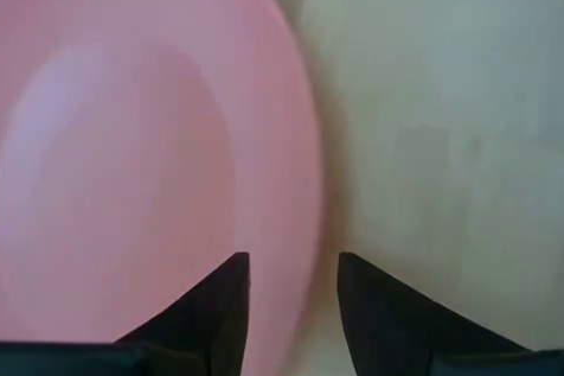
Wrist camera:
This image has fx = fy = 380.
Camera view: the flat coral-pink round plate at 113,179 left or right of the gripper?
left
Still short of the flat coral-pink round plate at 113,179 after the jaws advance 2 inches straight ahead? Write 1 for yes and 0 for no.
1
